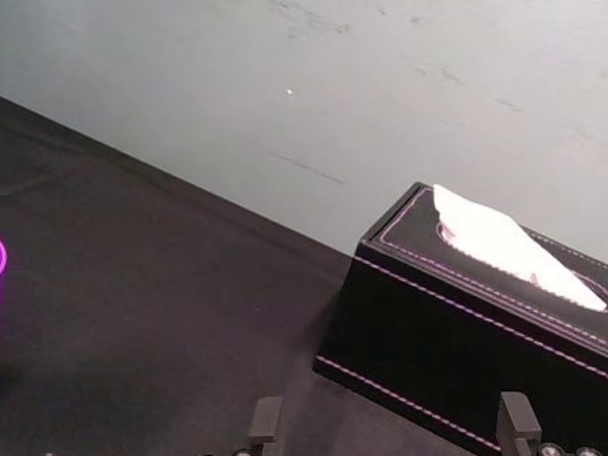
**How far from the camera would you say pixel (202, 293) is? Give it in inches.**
14.2in

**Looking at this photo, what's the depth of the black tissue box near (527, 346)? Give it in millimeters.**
256mm

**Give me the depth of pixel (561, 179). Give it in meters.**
0.598m

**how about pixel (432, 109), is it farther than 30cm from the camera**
yes

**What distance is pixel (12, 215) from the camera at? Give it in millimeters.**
385mm

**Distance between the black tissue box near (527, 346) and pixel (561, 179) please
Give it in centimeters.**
40.9cm

